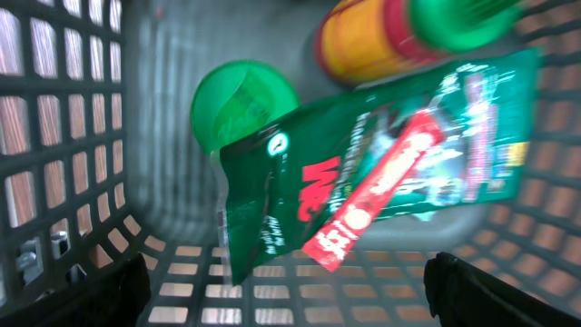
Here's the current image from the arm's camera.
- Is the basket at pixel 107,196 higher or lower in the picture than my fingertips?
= higher
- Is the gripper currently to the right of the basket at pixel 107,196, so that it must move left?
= yes
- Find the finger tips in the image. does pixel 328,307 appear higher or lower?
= lower
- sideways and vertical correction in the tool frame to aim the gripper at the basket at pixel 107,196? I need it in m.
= 0.138 left / 0.047 down
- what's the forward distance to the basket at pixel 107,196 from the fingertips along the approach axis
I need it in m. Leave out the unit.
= 0.116
